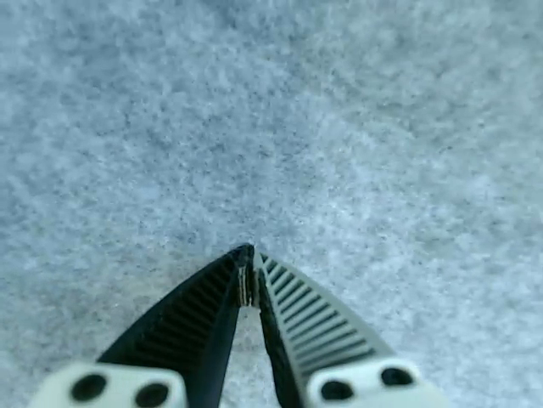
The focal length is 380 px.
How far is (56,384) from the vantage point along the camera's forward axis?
0.230 ft

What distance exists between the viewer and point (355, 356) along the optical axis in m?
0.08

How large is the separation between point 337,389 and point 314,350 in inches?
0.45

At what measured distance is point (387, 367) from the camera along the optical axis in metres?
0.08

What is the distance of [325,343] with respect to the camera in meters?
0.09

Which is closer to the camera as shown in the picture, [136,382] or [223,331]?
[136,382]

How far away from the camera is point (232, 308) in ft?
0.36

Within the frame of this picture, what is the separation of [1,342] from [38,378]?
2.2 centimetres

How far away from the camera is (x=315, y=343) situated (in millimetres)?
87

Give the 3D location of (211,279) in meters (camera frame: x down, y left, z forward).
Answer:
(0.022, 0.017, 0.111)

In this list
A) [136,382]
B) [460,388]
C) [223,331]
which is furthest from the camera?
[460,388]

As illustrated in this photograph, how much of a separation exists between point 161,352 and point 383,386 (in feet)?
0.15

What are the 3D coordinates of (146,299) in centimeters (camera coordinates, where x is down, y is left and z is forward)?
(3.7, 4.9, 15.0)

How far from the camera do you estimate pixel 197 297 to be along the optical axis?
10.3 centimetres

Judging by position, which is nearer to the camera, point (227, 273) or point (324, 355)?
point (324, 355)

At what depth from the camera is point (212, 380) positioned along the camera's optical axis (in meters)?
0.09

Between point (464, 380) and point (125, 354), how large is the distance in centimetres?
14.3

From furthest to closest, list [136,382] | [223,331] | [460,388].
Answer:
[460,388], [223,331], [136,382]

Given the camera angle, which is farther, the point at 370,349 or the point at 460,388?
the point at 460,388

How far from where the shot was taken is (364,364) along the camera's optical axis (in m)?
0.08

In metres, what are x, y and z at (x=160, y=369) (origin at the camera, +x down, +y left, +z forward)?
(0.034, 0.023, 0.080)
